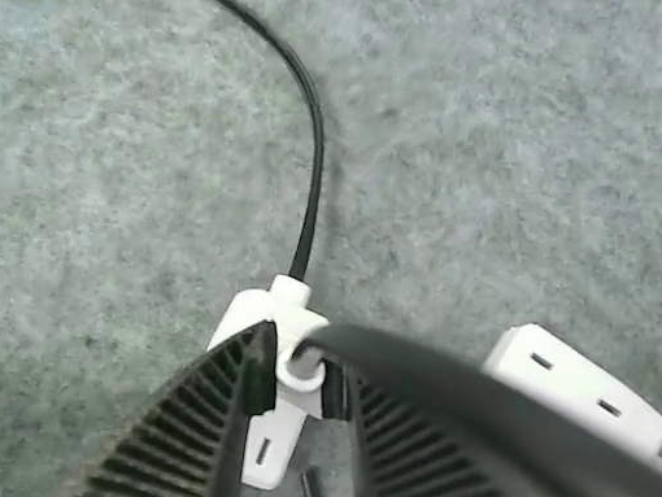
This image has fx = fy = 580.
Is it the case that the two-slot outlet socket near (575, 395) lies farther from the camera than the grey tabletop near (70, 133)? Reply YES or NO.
NO.
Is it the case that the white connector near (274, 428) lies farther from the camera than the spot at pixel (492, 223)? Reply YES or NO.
NO.
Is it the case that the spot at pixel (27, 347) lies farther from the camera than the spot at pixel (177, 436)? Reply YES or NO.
YES.
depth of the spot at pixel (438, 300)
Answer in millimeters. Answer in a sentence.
The camera's distance to the spot at pixel (438, 300) comes out to 187mm.
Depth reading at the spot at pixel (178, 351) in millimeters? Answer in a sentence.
From the look of it, the spot at pixel (178, 351) is 180mm from the camera.
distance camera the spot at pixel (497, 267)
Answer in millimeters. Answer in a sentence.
Measured from the camera, the spot at pixel (497, 267) is 191mm away.
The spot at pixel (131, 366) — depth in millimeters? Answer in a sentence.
In this image, the depth of the spot at pixel (131, 366) is roughly 178mm.
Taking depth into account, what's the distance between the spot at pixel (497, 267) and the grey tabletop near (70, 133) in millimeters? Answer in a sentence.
The grey tabletop near (70, 133) lies at a distance from the spot at pixel (497, 267) of about 149mm.
